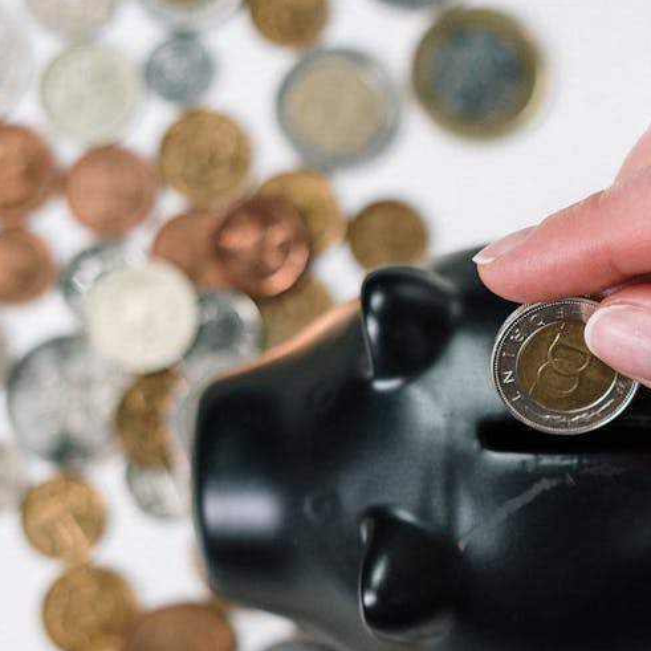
How wide is the scattered coin at x=556, y=370, so I know how far to open the claw in inches?
0.9 inches
